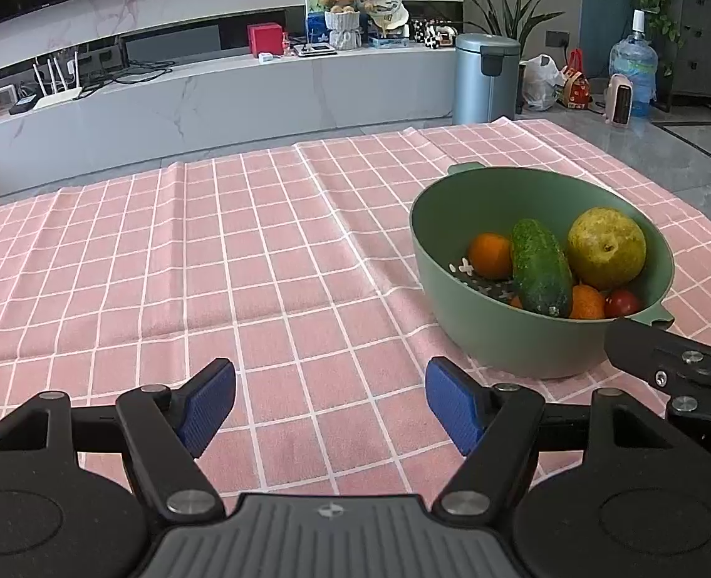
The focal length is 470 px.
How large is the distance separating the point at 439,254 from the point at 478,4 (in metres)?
2.011

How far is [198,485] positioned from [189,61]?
6.715 ft

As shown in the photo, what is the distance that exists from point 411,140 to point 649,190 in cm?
35.6

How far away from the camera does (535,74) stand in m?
1.947

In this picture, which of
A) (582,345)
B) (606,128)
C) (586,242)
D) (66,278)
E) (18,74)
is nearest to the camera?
(582,345)

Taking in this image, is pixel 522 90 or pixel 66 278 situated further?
pixel 522 90

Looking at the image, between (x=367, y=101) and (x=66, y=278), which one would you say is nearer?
(x=66, y=278)

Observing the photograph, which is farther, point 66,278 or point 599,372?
point 66,278

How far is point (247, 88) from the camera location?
1620mm

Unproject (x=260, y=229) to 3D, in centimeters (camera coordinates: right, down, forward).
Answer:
(-9.9, -6.2, 47.9)

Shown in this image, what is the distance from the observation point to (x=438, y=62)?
5.764 feet

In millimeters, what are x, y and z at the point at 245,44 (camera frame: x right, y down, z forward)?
(-464, -1046, 1775)

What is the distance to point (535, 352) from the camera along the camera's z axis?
0.262 meters

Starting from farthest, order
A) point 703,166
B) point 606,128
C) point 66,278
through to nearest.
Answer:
point 606,128, point 703,166, point 66,278

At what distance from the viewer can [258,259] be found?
0.438m

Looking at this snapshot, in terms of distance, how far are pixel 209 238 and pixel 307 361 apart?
0.673 ft

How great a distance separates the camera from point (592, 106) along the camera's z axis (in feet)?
7.020

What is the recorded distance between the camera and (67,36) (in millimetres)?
1452

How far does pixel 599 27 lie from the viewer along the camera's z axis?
2.102 m

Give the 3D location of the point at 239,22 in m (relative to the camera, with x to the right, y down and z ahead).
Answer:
(-0.481, -1.123, 1.701)

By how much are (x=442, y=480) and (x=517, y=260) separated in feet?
0.493

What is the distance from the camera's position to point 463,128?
69.8 cm

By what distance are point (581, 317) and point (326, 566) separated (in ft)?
1.004
